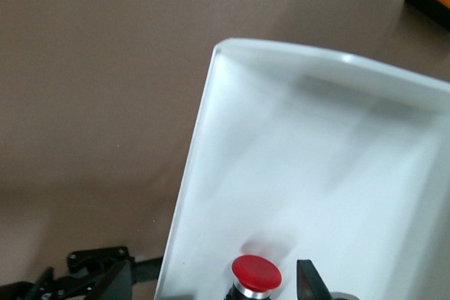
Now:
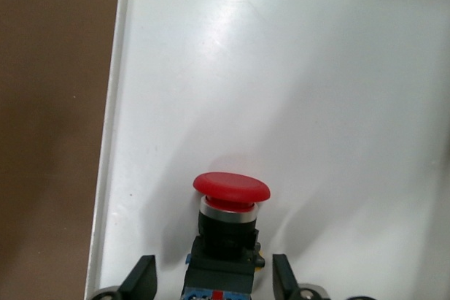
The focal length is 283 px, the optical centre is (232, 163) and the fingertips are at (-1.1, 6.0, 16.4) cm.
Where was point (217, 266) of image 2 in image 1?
out of view
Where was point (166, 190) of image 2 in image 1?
[208, 261]
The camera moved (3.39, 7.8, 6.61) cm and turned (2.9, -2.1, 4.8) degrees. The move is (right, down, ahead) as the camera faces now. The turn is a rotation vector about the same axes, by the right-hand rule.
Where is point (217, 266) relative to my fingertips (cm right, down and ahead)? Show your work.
Match in image 1: out of view, so can't triangulate
Depth by eye ≈ 13.4 cm
Right of the camera = (x − centre x) × depth ÷ focal length = (217 − 232) × 13.4 ÷ 283 = -0.7 cm
Down from the camera = (y − centre y) × depth ÷ focal length = (266 − 163) × 13.4 ÷ 283 = 4.9 cm
From the fingertips = (right, down, depth) − fingertips = (-0.7, 4.9, 13.4) − (-1.1, 6.0, 16.4) = (0.4, -1.1, -3.0) cm
If I closed now, would that point be between the fingertips? maybe
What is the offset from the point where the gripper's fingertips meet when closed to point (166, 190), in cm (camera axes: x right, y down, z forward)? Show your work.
Match in image 1: (208, 261)
Lens distortion: small
Without the rotation = (208, 261) rotated by (-2.9, 2.1, -4.8) degrees = (227, 278)
Disparity in y = 278 − 190 = 88 px
Pixels from centre = 278 − 163 = 115 px
Depth = (focal length × move down − pixels from centre × move ahead) ÷ disparity = (283 × 7.8 − 115 × 6.61) ÷ 88 = (2207.4 − 760.15) ÷ 88 = 1447.25 ÷ 88 = 16.4 cm
Right of the camera = (x − centre x) × depth ÷ focal length = (166 − 232) × 16.4 ÷ 283 = -3.8 cm
Down from the camera = (y − centre y) × depth ÷ focal length = (190 − 163) × 16.4 ÷ 283 = 1.6 cm
From the fingertips = (right, down, depth) − fingertips = (-3.8, 1.6, 16.4) − (-1.1, 6.0, 16.4) = (-2.7, -4.4, 0.0) cm
If I closed now, would that point be between the fingertips? no
